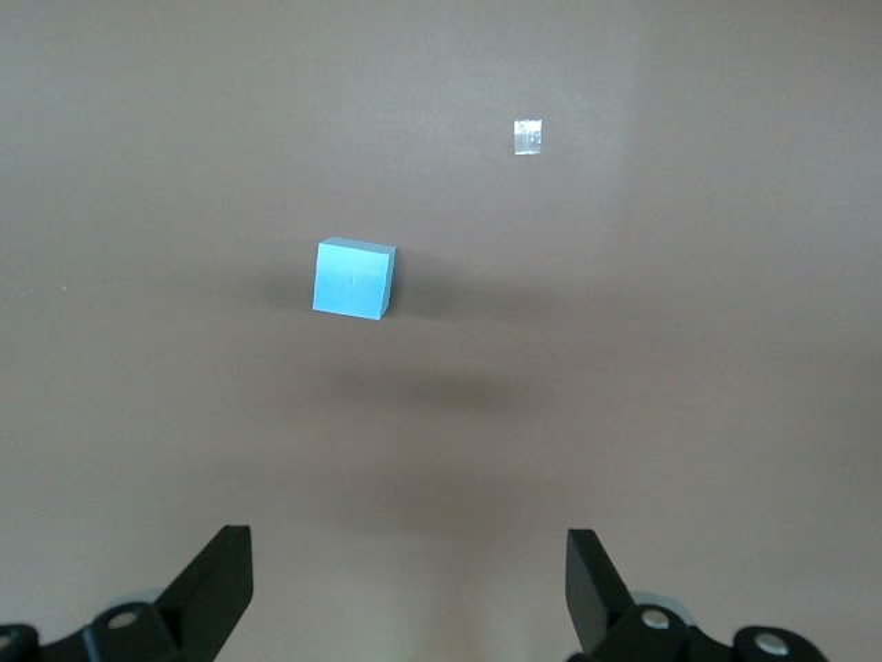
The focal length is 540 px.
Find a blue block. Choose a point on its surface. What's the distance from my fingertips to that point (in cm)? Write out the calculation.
Where the fingertips would meet: pixel (411, 539), depth ≈ 16.4 cm
Blue block: pixel (353, 277), depth ≈ 47.2 cm
Forward = object depth - fingertip depth = 47.2 - 16.4 = 30.8 cm
Right of the fingertips ≈ -7.1 cm
Down from the fingertips ≈ -11.4 cm
Distance = √(forward² + right² + down²) = √(30.8² + (-7.1)² + (-11.4)²) = 33.6 cm
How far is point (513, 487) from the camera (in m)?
0.59
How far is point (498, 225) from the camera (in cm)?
51.0
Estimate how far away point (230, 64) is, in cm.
47.3
